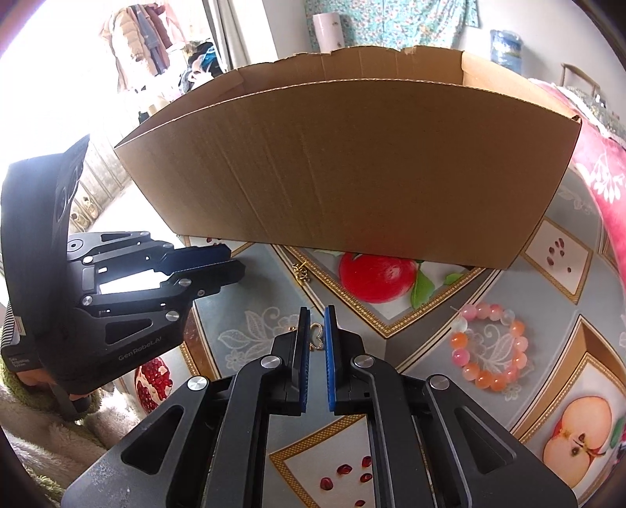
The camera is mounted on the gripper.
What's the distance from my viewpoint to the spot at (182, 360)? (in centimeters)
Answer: Maybe 13.4 cm.
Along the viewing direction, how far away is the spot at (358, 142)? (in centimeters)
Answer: I'd estimate 9.0 cm.
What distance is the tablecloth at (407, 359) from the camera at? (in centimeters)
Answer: The depth is 11.4 cm.
